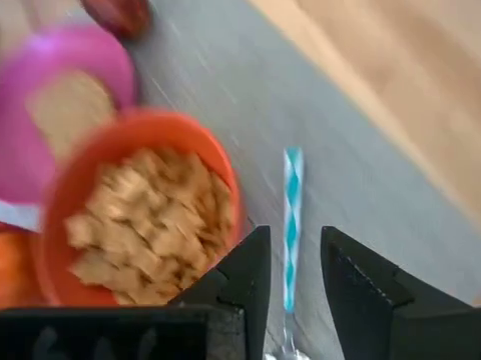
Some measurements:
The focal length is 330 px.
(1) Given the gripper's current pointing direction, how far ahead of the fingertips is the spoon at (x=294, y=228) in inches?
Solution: I'd say 4.6 in.
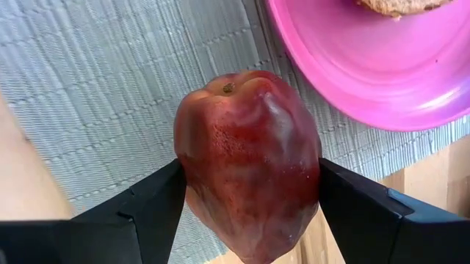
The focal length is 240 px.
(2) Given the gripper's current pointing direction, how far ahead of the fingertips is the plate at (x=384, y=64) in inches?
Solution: I'd say 2.3 in.
